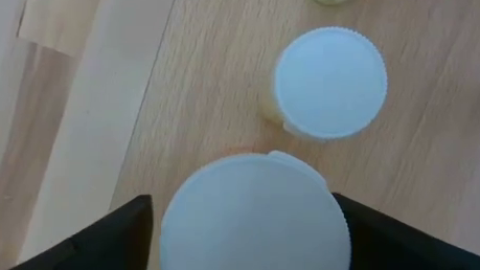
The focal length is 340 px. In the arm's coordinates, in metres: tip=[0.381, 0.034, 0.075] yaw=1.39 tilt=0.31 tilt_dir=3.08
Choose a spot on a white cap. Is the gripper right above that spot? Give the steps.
White cap: pixel (332, 69)
Spot straight below the gripper: (237, 209)
Offset right in the picture ≈ 0.020 m
Offset up in the picture ≈ 0.038 m
Picture right, in the arm's axes = (cos(yaw), sin(yaw)) = (cos(1.39), sin(1.39)) = (0.180, 0.984)
Picture up, in the arm's axes = (-sin(yaw), cos(yaw)) = (-0.984, 0.180)
Move = offset right × picture right + offset up × picture up = 0.020 × (0.180, 0.984) + 0.038 × (-0.984, 0.180) = (-0.034, 0.027) m
Goal = tip + move = (0.381, 0.034) + (-0.034, 0.027) = (0.347, 0.061) m
Length of the move = √((-0.034)² + 0.027²) = 0.043 m
Lined up (within 0.02 m)? 0.043 ≥ 0.02, so no
